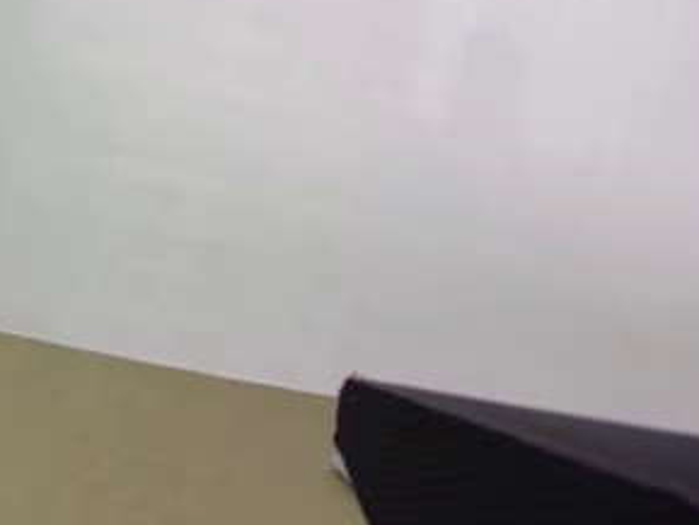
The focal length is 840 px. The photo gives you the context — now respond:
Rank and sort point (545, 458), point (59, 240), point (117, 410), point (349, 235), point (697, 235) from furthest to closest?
point (697, 235)
point (349, 235)
point (59, 240)
point (117, 410)
point (545, 458)

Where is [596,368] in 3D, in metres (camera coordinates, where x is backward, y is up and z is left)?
(-0.710, -0.094, -0.220)

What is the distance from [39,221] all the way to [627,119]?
0.468 meters

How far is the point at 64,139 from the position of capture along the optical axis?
1.722 feet

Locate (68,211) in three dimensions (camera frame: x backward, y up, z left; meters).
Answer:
(-0.538, 0.034, 0.187)

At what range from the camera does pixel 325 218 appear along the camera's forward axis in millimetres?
596

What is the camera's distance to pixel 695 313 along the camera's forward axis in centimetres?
73.7

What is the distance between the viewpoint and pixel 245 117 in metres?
0.560

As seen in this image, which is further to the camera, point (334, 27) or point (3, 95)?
point (334, 27)

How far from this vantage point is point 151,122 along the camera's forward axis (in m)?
0.541

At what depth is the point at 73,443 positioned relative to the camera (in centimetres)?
42.3

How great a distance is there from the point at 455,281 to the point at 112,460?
1.029 ft

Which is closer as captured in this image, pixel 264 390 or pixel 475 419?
pixel 475 419

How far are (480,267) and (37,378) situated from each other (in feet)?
1.112

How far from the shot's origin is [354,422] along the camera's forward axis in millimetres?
111

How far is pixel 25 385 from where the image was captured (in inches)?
18.54

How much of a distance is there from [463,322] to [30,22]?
389 mm

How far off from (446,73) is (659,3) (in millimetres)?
215

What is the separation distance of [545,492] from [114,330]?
0.527 meters

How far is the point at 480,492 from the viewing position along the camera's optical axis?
8.3cm

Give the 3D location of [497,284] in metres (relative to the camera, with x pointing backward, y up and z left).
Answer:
(-0.656, -0.018, -0.118)

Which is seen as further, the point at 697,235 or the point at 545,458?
the point at 697,235

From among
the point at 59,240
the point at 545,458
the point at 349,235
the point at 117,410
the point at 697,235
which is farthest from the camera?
the point at 697,235
